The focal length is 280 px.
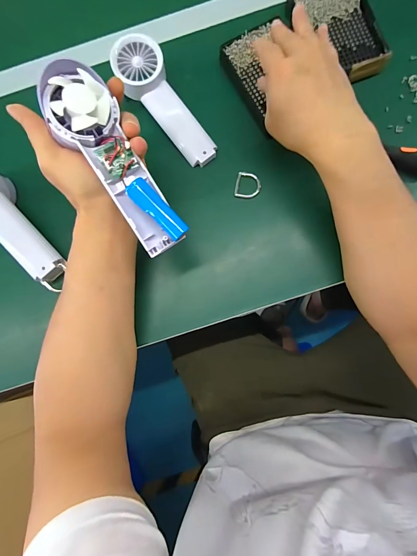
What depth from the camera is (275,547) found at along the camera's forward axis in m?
0.23

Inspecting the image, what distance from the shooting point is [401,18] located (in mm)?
380

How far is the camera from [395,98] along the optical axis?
37.1cm

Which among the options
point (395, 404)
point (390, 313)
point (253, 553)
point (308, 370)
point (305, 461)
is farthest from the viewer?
point (308, 370)

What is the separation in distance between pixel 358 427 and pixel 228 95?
498 millimetres

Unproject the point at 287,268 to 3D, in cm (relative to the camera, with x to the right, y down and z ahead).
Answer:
(9.6, -1.1, 34.1)

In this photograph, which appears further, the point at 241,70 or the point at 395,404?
the point at 395,404

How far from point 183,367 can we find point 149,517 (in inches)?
11.92

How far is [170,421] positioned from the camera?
110.4 cm

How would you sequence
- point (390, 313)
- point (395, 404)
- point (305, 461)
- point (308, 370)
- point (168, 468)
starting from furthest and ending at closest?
point (168, 468)
point (308, 370)
point (395, 404)
point (305, 461)
point (390, 313)

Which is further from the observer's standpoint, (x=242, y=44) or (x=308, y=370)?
(x=308, y=370)

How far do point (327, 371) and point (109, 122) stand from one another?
0.49m

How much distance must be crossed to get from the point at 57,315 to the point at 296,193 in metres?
0.31

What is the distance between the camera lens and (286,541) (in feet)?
0.75

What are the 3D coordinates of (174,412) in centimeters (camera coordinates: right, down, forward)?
(-13.7, 53.5, 111.4)

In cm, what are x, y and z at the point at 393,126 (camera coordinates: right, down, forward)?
(24.0, -19.7, 36.5)

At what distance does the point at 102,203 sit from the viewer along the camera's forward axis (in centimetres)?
27.1

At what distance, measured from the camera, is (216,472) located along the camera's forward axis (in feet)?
1.15

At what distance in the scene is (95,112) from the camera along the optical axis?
244 mm

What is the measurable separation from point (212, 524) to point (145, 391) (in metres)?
0.89

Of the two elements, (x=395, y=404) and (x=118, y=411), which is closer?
(x=118, y=411)

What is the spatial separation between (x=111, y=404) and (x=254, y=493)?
0.21 meters

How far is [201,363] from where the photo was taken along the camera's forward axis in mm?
529
